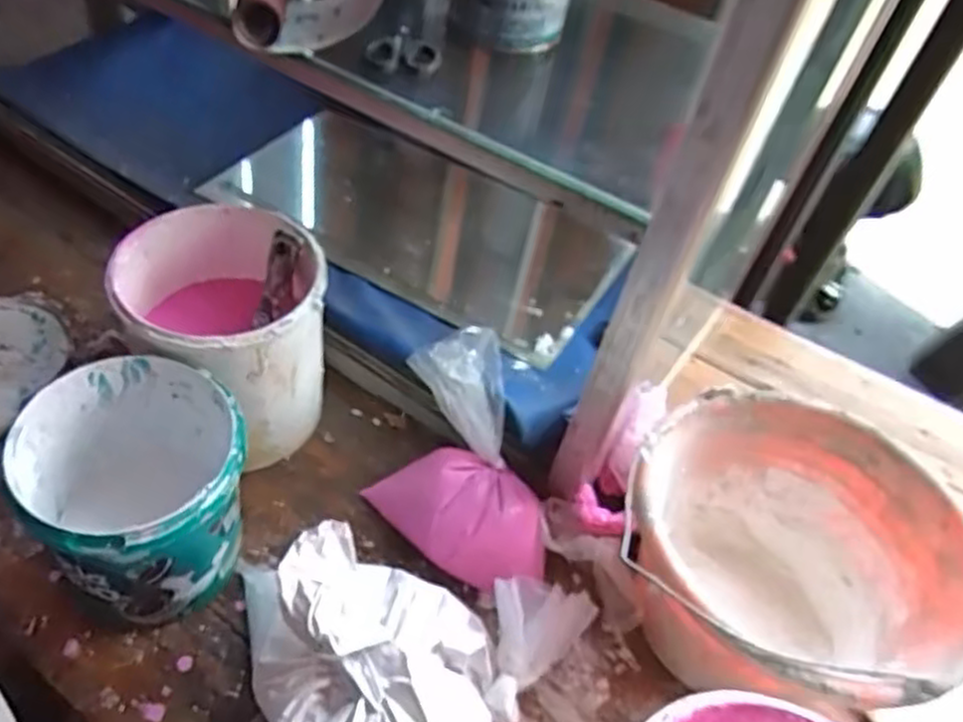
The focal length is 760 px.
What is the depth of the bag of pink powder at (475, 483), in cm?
67.5
